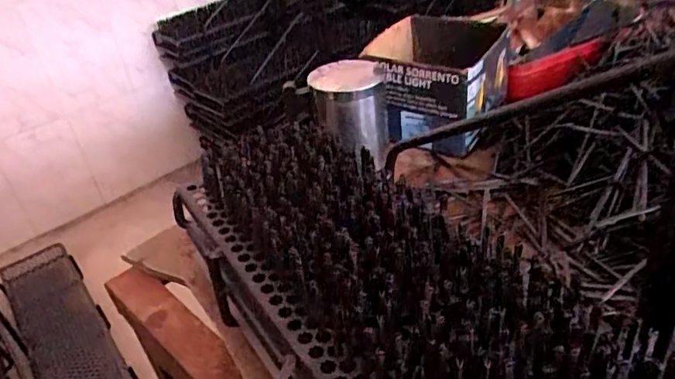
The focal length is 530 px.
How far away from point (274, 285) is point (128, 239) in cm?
129.6

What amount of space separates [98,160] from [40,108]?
22.4cm

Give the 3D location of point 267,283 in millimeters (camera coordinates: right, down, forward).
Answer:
(-43, 58, 327)

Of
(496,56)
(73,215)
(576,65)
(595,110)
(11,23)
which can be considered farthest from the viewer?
(73,215)

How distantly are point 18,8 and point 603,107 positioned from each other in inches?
48.73

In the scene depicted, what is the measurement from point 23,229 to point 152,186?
0.360 metres

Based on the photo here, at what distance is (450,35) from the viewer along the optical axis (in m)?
0.732

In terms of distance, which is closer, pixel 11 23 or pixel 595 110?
pixel 595 110

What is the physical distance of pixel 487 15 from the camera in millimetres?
767

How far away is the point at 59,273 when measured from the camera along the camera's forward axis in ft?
4.265

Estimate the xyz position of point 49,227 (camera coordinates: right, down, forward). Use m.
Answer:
(-0.824, 0.107, 1.513)

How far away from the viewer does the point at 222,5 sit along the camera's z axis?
4.550ft

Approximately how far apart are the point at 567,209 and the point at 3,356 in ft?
3.408

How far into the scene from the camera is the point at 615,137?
47.3cm

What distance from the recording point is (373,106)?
0.552m

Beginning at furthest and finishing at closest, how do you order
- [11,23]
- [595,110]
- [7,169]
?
[7,169] > [11,23] > [595,110]

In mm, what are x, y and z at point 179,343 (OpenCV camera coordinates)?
(-130, 128, 438)

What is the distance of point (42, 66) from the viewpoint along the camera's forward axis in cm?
130.8

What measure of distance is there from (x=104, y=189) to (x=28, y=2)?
58.8 centimetres

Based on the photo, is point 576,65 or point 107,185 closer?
point 576,65

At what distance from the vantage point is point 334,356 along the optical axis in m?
0.279

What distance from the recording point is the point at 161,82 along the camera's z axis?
1553 millimetres

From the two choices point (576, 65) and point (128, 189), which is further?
point (128, 189)
